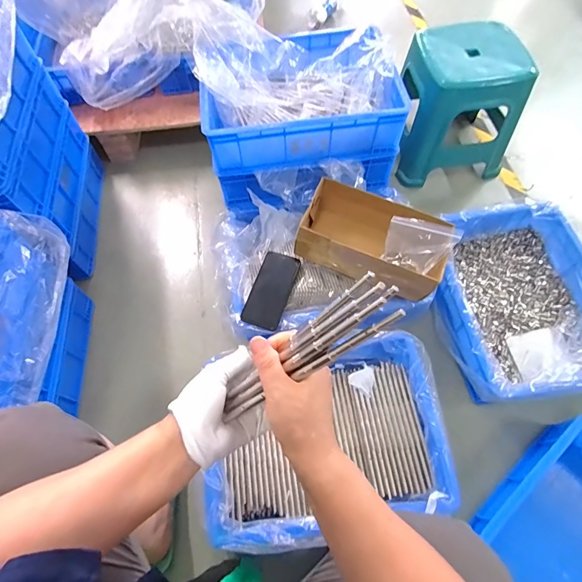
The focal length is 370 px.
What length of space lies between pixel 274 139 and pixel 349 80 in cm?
20.5

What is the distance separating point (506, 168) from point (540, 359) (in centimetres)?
59.9

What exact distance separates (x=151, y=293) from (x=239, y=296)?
29.0 centimetres

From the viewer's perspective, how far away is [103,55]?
901mm

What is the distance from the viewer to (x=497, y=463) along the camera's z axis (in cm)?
71.1

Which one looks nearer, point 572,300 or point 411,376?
point 411,376

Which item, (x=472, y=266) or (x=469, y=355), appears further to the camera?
(x=472, y=266)

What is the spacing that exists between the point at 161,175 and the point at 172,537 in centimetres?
91.9

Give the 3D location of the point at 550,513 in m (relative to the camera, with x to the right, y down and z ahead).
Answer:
(0.475, 0.407, 0.671)

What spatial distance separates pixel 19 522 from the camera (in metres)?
0.28

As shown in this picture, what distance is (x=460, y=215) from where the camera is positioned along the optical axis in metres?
0.84

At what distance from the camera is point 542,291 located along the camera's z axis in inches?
33.06

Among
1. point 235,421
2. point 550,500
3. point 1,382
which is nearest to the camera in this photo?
point 235,421

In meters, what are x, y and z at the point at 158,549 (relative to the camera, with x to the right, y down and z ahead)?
(-0.221, 0.432, 0.612)

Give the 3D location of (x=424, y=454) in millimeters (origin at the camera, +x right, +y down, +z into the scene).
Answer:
(229, 282, 632)

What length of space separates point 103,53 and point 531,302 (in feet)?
3.86

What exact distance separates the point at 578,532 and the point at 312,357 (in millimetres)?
701

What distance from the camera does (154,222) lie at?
1010 millimetres

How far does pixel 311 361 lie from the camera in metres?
0.30

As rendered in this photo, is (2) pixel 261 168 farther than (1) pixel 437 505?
Yes

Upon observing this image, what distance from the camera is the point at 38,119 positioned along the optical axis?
2.582ft

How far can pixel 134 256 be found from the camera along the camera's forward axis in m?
0.96

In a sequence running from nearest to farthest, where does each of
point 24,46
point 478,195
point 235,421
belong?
point 235,421
point 24,46
point 478,195
